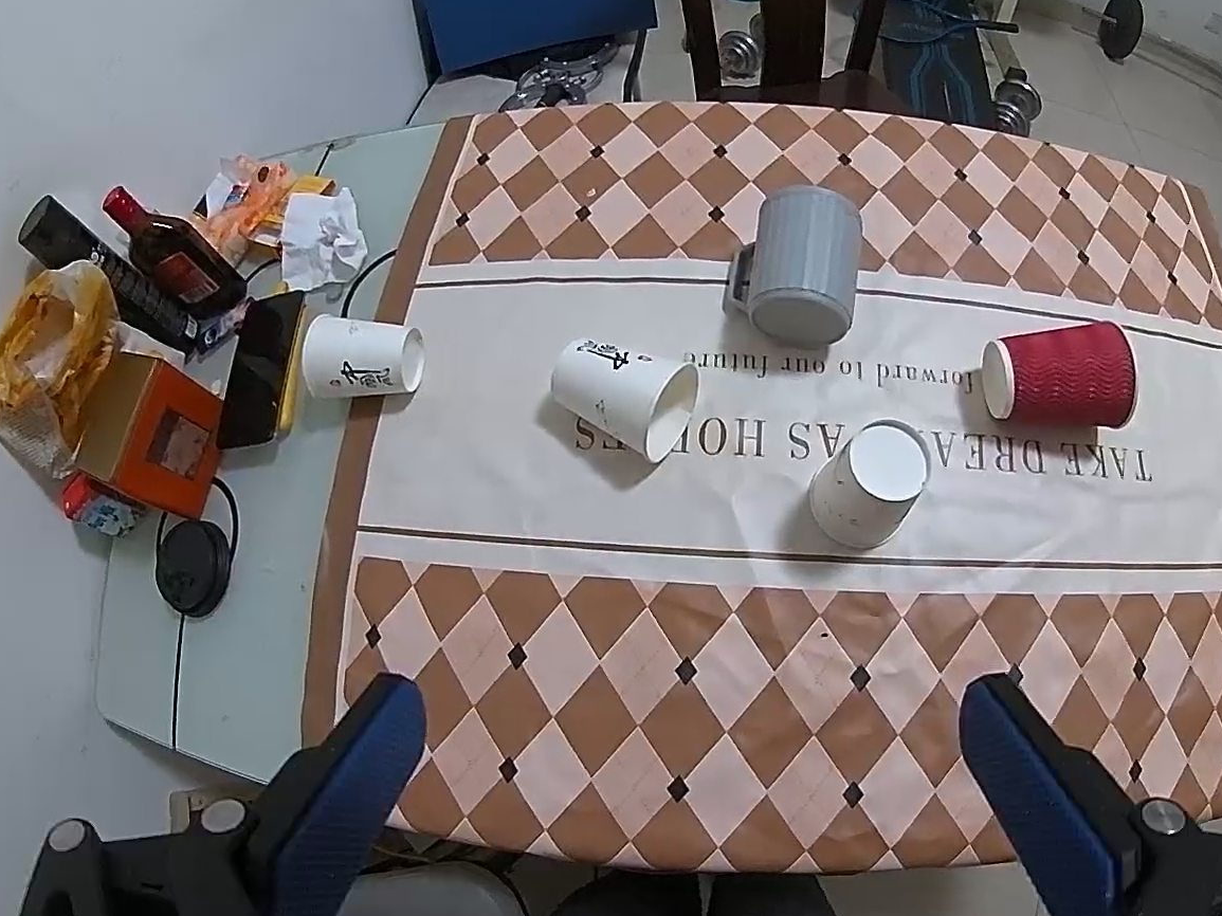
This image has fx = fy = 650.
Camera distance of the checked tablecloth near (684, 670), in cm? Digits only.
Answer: 43.3
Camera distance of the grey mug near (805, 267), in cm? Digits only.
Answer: 43.2
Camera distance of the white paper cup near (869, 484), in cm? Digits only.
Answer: 37.6
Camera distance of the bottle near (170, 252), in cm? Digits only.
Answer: 44.4
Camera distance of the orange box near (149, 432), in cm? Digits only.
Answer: 40.2
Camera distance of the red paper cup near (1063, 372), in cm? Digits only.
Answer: 41.3
